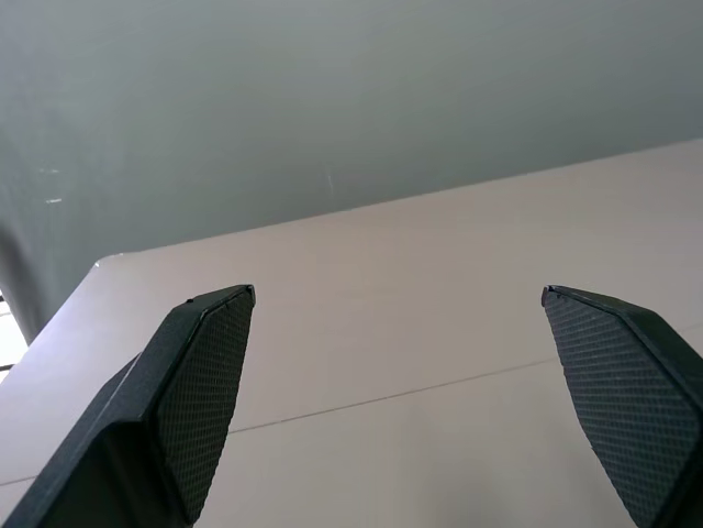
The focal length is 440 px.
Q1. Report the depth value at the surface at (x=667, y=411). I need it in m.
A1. 0.063

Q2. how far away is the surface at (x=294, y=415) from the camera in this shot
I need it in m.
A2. 0.288

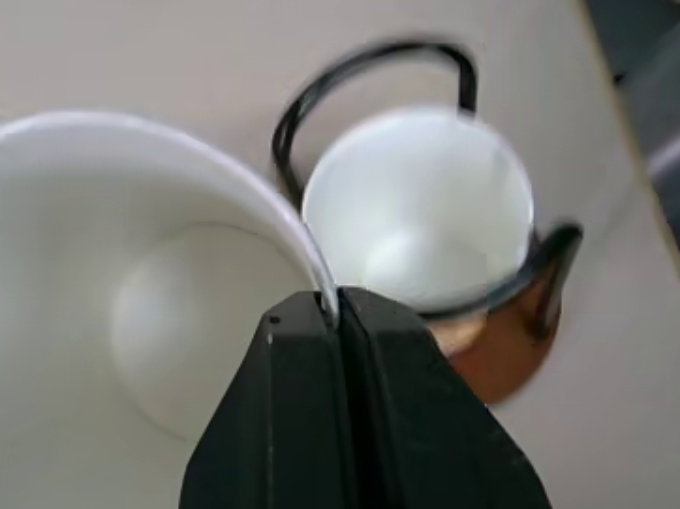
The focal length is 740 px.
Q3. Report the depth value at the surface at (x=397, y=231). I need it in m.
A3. 0.303

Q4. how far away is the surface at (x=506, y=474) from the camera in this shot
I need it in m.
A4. 0.066

